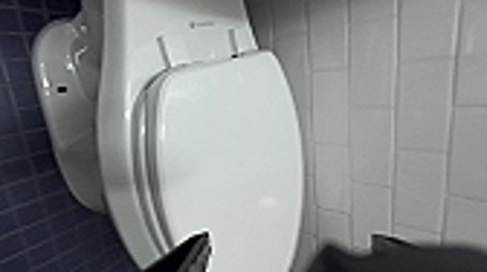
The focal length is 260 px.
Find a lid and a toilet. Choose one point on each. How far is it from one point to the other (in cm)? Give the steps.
Lid: pixel (224, 146), depth ≈ 38.2 cm
Toilet: pixel (163, 94), depth ≈ 30.6 cm
Difference in the image plane ≈ 9.2 cm
Depth difference = 38.2 - 30.6 = 7.6 cm
Total distance = √(difference in the image plane² + depth difference²) = √(9.2² + 7.6²) = 11.9 cm
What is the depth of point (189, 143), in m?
0.335
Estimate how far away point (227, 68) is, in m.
0.387
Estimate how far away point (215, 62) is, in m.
0.380
